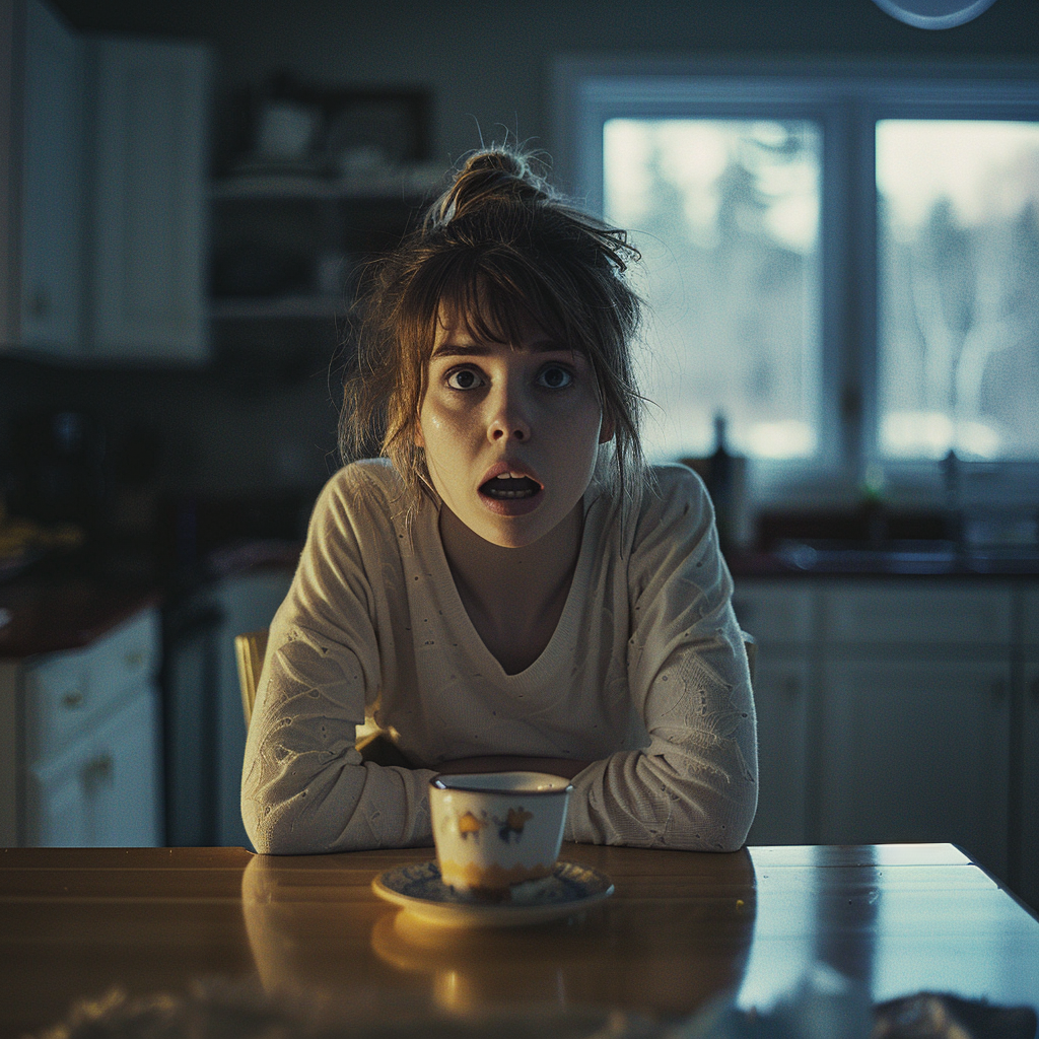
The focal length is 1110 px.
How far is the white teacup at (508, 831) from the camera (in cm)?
67.6
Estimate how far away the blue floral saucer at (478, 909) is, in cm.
68.7
